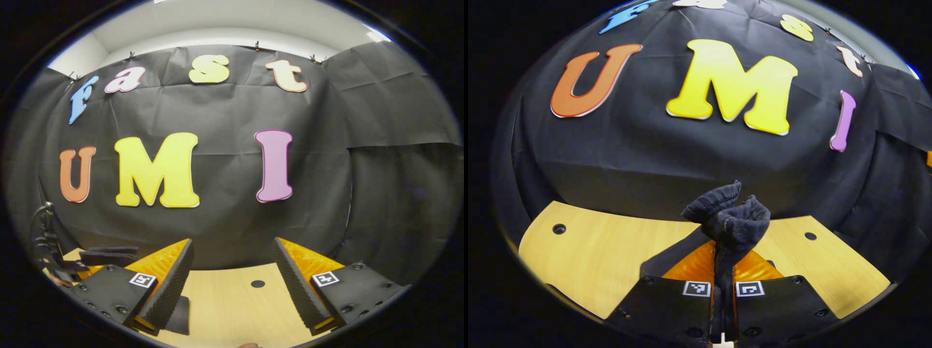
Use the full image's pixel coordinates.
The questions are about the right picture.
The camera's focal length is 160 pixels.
Question: Is the camera closer to the point at (725, 133) than to the point at (676, 280)?
Answer: No

Question: Distance of the black cloth wall at (649, 154) from the lens? (Unit: cm)
Answer: 38.0

Question: How far away from the viewer does the point at (704, 144) sit? (Unit: cm)
Answer: 38.8

Question: How far apart, point to point, are the point at (613, 211) and the black cloth wall at (649, 154)? (Unit: cm)
Answer: 26.5

Question: How far back from the lens is the point at (760, 69)? (Unit: cm)
Answer: 31.1

Question: how far is the point at (791, 189) from the point at (760, 69) in real life
(Unit: cm)
Answer: 46.7

Question: Checking: how far is the point at (613, 211) from my camera right now? (Unit: cm)
Answer: 45.1

